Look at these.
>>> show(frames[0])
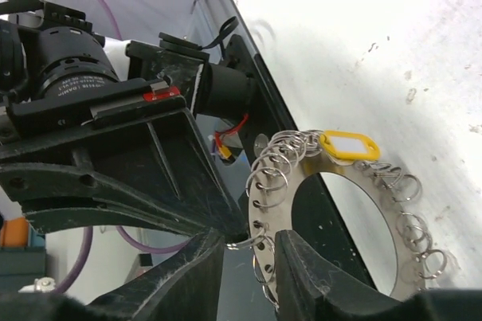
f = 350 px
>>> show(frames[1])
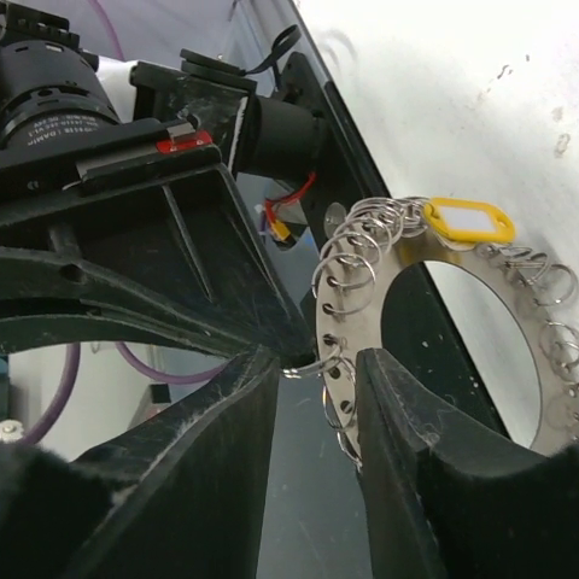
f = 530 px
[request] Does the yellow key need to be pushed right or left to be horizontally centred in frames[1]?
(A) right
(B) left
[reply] (B)
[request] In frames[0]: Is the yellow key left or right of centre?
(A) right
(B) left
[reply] (A)
